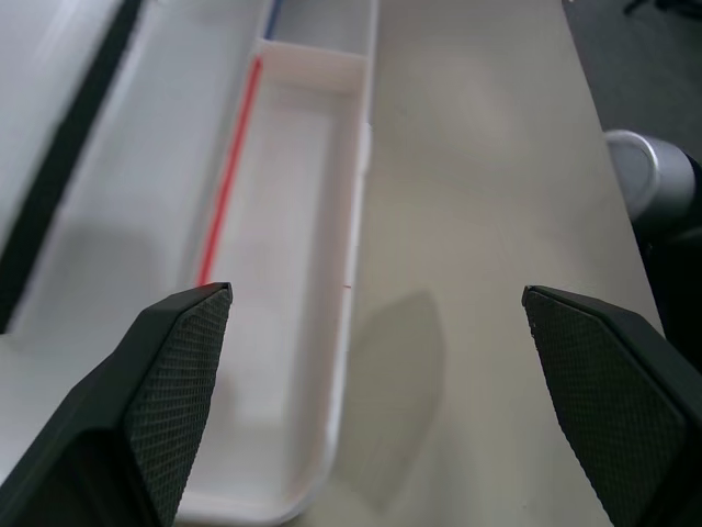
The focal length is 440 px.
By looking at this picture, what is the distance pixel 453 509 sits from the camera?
0.107 meters

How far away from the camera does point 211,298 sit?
0.086 m

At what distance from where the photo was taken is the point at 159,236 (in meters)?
0.119

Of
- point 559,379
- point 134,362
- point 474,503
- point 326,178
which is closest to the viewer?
point 134,362

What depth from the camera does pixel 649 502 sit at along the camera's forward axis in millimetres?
60

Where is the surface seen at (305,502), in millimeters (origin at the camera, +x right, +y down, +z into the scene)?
(-10, 54, 99)

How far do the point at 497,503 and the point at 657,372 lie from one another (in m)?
0.064

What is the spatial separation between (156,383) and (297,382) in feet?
0.176

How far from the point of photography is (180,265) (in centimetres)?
12.0

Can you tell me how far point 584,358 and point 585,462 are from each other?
18 millimetres

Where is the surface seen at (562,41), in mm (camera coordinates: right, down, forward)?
(100, -106, 201)

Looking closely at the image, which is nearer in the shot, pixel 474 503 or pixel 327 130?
pixel 474 503

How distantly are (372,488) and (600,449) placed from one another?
56 mm

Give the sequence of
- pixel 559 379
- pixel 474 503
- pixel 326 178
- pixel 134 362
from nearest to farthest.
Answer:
pixel 134 362
pixel 559 379
pixel 474 503
pixel 326 178

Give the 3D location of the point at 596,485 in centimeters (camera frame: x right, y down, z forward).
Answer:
(4.1, 3.7, 7.2)

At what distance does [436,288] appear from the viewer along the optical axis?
13.1cm

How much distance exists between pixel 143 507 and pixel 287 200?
92 mm

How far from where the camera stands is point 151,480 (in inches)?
2.45

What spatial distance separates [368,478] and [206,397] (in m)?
0.048

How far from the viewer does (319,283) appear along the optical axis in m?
0.125

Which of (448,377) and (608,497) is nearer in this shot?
(608,497)

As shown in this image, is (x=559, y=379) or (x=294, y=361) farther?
(x=294, y=361)

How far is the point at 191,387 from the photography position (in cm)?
7.6
